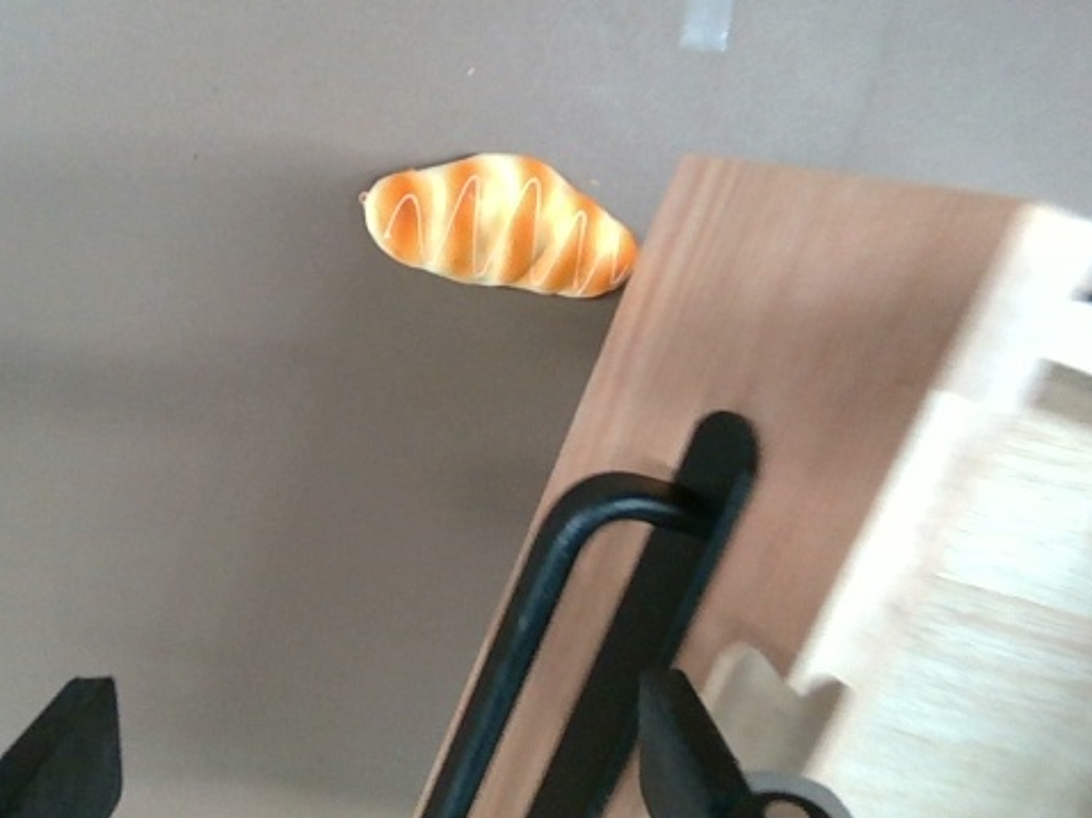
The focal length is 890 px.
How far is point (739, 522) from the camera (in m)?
0.182
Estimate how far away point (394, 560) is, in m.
0.482
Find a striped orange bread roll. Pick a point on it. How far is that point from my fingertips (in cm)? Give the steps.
Where the fingertips would meet: at (373, 647), depth ≈ 16.3 cm
Striped orange bread roll: at (480, 218), depth ≈ 40.3 cm
Forward = object depth − fingertip depth = 40.3 − 16.3 = 24.0 cm
Right of the fingertips ≈ 3.1 cm
Down from the fingertips ≈ -11.8 cm
Straight-line distance = √(forward² + right² + down²) = √(24.0² + 3.1² + (-11.8)²) = 26.9 cm
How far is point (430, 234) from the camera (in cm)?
40.5
